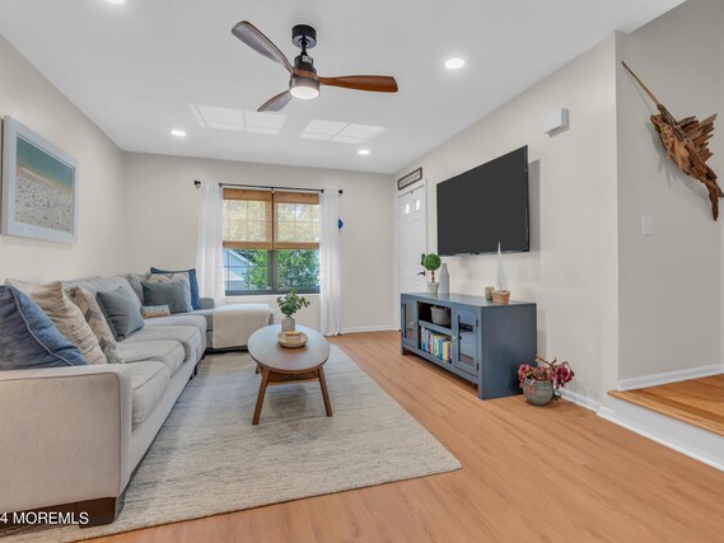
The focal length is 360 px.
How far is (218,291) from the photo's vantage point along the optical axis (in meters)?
4.99

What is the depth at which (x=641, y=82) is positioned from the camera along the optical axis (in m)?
2.44

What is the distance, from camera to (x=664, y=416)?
2.02m

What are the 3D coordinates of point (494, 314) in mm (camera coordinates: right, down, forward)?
(1027, 335, 2784)

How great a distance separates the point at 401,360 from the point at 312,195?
2906 millimetres

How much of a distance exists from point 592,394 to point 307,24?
312cm

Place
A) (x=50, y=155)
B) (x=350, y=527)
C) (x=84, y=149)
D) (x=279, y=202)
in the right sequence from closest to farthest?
(x=350, y=527)
(x=50, y=155)
(x=84, y=149)
(x=279, y=202)

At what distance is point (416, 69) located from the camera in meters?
2.80

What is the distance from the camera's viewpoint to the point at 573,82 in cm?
265

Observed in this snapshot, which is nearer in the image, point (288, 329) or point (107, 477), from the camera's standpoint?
point (107, 477)

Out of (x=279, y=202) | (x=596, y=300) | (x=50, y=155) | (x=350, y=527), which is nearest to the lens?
(x=350, y=527)

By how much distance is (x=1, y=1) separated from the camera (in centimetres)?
211

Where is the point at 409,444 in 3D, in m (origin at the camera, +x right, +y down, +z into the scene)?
(0.27, 0.99, 2.06)

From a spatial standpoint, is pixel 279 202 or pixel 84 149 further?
pixel 279 202

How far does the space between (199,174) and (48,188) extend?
2.25 m

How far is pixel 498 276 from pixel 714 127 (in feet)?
6.22

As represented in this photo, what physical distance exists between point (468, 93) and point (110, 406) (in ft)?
11.0

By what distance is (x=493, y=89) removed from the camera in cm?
311

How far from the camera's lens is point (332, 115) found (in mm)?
3644

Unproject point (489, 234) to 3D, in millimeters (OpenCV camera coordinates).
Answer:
(1198, -346, 3377)

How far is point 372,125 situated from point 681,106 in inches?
103

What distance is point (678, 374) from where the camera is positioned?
252 cm

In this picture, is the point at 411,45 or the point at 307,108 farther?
the point at 307,108
